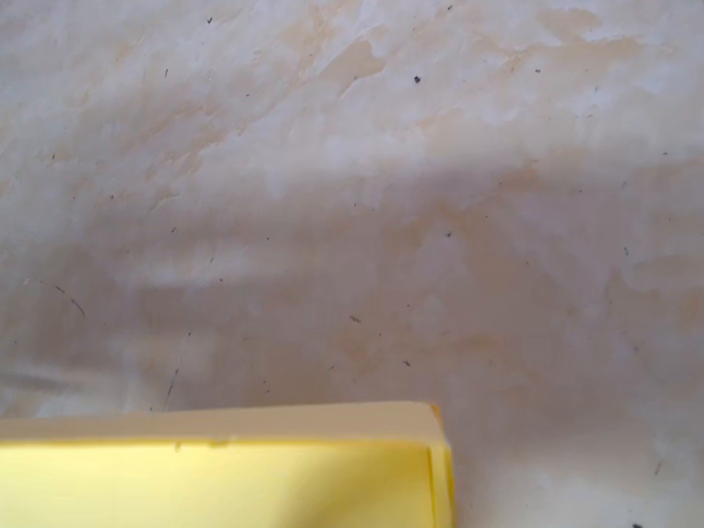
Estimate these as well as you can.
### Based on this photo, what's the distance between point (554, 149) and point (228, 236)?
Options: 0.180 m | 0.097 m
0.180 m

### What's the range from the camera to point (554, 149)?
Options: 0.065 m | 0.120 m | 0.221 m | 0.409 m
0.221 m

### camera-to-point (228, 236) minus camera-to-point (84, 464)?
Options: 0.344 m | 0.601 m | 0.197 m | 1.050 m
0.197 m

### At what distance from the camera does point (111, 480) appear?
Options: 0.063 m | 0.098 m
0.098 m

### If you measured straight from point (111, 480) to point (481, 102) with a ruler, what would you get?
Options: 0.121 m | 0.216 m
0.216 m

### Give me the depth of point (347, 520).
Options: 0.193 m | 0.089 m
0.089 m

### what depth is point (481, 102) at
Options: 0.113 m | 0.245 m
0.245 m

